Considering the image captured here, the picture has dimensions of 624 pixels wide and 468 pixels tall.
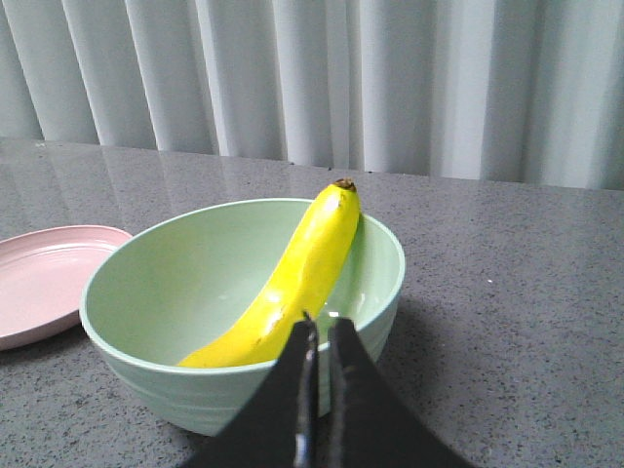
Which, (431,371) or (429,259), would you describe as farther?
(429,259)

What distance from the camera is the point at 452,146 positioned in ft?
2.187

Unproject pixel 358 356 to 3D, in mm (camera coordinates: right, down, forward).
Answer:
(8, 26, 92)

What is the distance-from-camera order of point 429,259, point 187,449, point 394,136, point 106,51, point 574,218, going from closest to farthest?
1. point 187,449
2. point 429,259
3. point 574,218
4. point 394,136
5. point 106,51

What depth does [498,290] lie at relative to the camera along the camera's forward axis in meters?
0.421

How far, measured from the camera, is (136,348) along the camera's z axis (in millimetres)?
307

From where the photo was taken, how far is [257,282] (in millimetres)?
395

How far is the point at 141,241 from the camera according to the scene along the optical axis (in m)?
0.349

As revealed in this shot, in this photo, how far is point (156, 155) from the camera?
87.7 centimetres

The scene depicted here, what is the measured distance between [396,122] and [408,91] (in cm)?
4.6

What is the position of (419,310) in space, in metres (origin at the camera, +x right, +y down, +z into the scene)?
(0.087, 0.073, 0.402)

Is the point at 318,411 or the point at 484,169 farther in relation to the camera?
the point at 484,169

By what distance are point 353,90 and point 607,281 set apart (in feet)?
1.372

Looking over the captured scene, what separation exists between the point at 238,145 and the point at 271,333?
22.27 inches

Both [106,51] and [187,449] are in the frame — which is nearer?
[187,449]

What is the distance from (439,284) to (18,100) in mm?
1002

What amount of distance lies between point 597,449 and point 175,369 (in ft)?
0.783

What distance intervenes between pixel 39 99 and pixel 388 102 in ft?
2.429

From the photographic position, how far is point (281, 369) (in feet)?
0.292

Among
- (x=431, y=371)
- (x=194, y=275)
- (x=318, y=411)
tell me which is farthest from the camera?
(x=194, y=275)

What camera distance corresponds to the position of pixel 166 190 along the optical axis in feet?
2.304

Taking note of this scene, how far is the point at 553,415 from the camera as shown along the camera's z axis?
0.975 feet

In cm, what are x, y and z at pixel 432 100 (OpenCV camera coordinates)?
(16.0, -16.9, 65.8)
